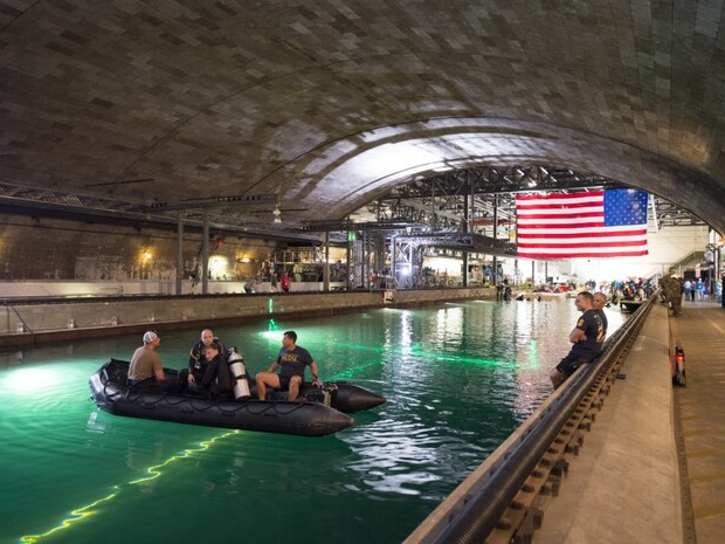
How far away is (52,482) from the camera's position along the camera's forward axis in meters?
6.43

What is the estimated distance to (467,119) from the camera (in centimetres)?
2507

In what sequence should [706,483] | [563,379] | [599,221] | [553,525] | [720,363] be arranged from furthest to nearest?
[599,221]
[720,363]
[563,379]
[706,483]
[553,525]

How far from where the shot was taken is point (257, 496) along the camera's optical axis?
6057mm

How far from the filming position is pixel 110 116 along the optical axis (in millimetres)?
21801

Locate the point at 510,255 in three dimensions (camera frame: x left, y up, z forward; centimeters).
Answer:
(-1237, 137, 4769)

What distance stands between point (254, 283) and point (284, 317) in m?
7.80

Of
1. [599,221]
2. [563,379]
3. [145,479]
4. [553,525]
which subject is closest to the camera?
[553,525]

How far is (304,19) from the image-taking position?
16097mm

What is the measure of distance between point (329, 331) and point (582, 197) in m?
17.0

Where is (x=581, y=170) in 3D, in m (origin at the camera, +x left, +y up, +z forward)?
(-11.76, 5.46, 30.57)

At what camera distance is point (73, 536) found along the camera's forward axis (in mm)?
5146

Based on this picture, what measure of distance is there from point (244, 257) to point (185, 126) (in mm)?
16446

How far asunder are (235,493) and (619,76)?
1237 centimetres

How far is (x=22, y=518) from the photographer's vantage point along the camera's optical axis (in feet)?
18.1

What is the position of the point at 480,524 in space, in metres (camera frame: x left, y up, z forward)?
(-0.53, -1.13, 2.56)

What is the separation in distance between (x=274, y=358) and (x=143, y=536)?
964 cm

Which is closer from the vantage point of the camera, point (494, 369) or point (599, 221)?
point (494, 369)

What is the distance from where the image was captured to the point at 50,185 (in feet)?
79.8

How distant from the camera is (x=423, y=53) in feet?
56.9

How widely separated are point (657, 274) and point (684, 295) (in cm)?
2510

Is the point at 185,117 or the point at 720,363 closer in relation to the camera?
the point at 720,363

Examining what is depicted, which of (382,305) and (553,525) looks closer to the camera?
(553,525)
